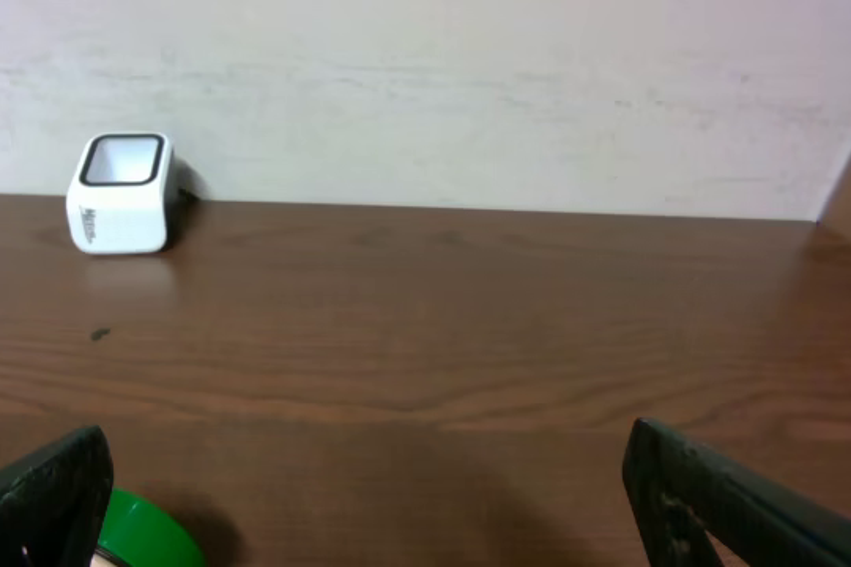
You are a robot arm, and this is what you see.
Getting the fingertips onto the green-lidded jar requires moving 3.2 inches left, 3.8 inches down and 2.4 inches forward.
